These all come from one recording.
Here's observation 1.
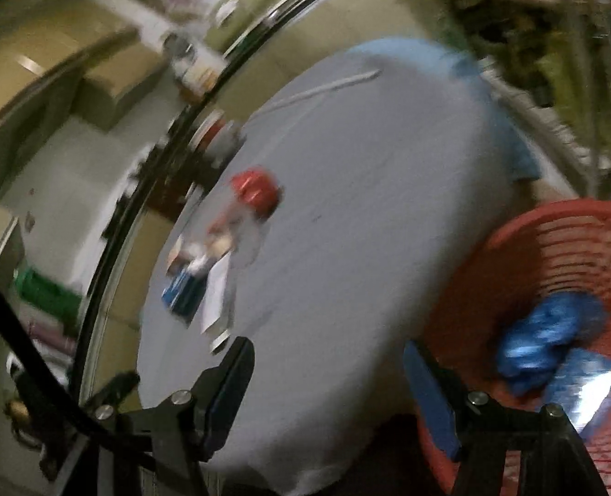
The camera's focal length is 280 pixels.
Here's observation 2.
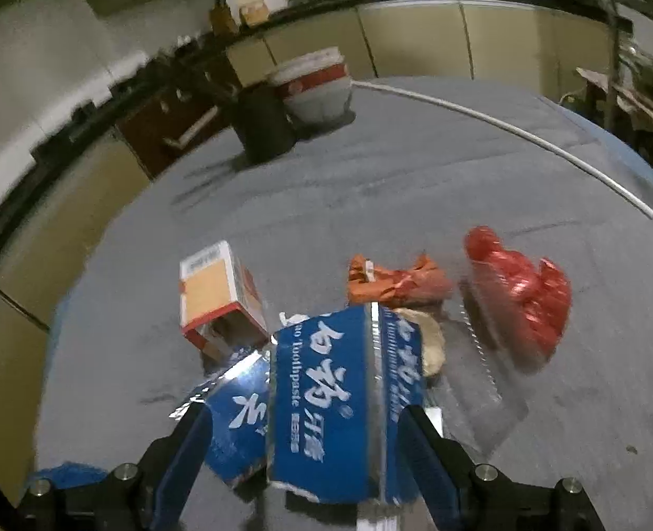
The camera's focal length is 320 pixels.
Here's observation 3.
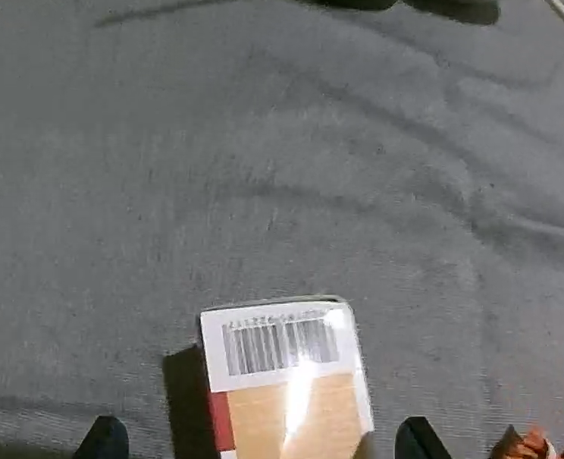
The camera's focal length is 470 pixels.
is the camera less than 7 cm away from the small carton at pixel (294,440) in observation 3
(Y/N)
N
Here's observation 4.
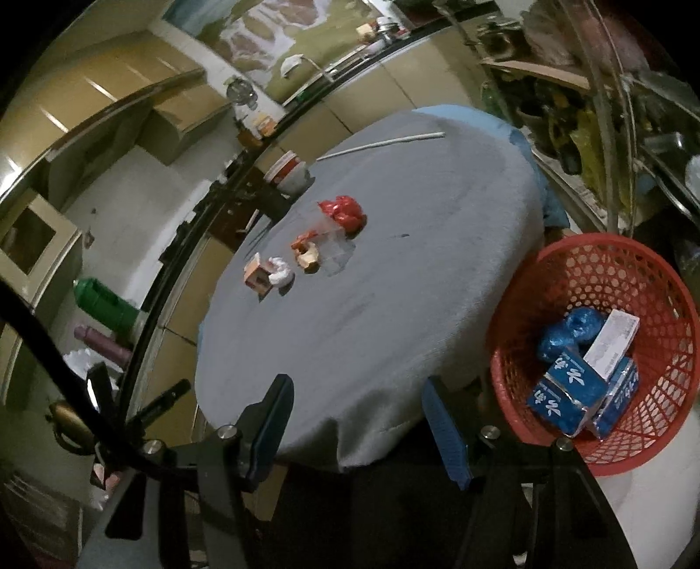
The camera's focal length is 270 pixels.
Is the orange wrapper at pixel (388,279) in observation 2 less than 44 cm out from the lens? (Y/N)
Y
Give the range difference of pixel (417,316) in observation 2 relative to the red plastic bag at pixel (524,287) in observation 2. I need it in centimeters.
The gap is 3.1 cm.
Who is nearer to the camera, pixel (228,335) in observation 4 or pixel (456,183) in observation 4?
Pixel (456,183) in observation 4 is closest.
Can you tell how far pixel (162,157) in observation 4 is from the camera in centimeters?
Roughly 126.4 cm.
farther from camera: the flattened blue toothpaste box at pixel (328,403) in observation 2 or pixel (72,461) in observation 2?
That would be pixel (72,461) in observation 2.
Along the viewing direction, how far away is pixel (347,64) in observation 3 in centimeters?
Around 24.7 cm.
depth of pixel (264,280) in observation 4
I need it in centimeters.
48.5 cm or so.
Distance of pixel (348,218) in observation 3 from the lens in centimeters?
Estimated at 20.3 cm.
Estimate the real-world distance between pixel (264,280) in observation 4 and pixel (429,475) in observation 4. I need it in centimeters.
Roughly 41.9 cm.
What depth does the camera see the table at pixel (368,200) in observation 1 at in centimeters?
About 22.2 cm from the camera.
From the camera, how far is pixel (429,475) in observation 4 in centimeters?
It's roughly 22.2 cm from the lens.
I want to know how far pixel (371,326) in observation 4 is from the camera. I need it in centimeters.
Roughly 27.5 cm from the viewpoint.
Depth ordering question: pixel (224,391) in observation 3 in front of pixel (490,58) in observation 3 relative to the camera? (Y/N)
Y
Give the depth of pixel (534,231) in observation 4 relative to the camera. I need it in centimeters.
That's 22.7 cm.
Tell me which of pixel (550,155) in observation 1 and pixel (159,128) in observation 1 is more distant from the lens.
Pixel (159,128) in observation 1 sits farther back.
